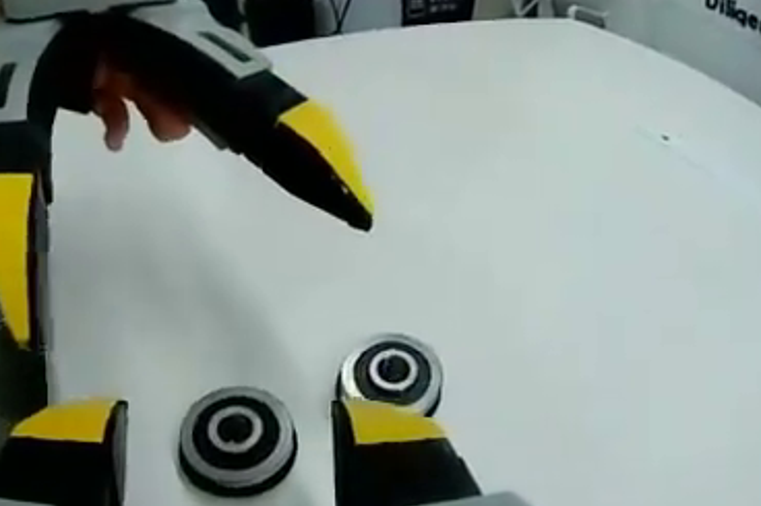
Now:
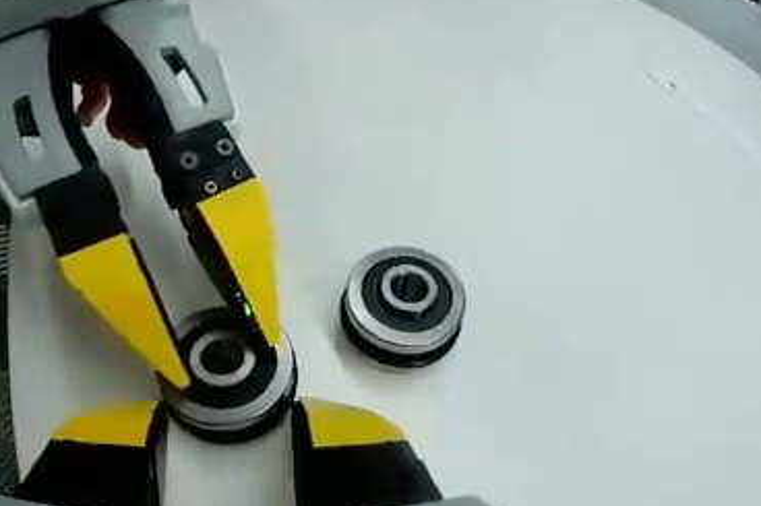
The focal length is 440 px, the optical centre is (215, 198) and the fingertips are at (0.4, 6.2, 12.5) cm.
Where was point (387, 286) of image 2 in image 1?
[375, 369]
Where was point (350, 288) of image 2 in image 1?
[343, 371]
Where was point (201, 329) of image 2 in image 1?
[218, 405]
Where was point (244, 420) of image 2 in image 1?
[255, 478]
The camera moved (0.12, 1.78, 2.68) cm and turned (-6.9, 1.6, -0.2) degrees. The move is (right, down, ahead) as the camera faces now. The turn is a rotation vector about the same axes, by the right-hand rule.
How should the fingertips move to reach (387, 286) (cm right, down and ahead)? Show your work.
In image 1: (375, 369)
Lens distortion: too large to triangulate
Depth ~ 13.1 cm
Right of the camera ~ 5.5 cm
Down from the camera ~ 2.8 cm
Offset = (right, down, depth) - fingertips = (5.5, 2.8, 13.1) - (0.4, 6.2, 12.5) = (5.1, -3.4, 0.6) cm
Would the fingertips close on that exact spot? no
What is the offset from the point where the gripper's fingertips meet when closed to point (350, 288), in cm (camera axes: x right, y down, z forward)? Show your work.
In image 1: (343, 371)
Lens distortion: too large to triangulate
Depth ~ 13.6 cm
Right of the camera ~ 4.4 cm
Down from the camera ~ 2.9 cm
Offset = (right, down, depth) - fingertips = (4.4, 2.9, 13.6) - (0.4, 6.2, 12.5) = (4.0, -3.3, 1.1) cm
Would the fingertips close on that exact spot? no
